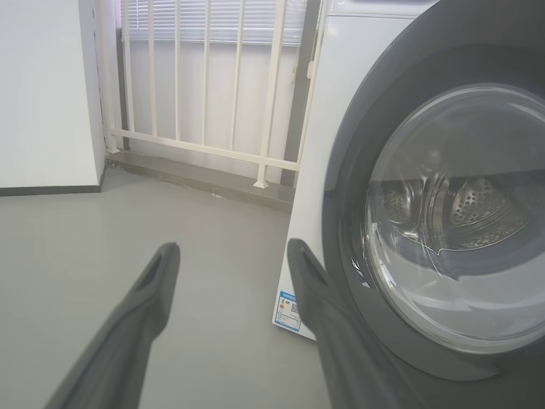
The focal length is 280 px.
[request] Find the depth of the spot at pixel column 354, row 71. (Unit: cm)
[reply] 48.1 centimeters
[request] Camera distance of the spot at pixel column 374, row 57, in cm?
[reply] 46.8 centimeters
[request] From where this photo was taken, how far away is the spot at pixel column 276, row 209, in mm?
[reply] 1407 millimeters
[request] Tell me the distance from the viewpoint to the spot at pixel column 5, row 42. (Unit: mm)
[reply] 1013 millimeters
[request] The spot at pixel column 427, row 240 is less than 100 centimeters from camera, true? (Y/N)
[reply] Y
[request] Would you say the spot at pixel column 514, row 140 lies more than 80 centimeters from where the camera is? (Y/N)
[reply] N
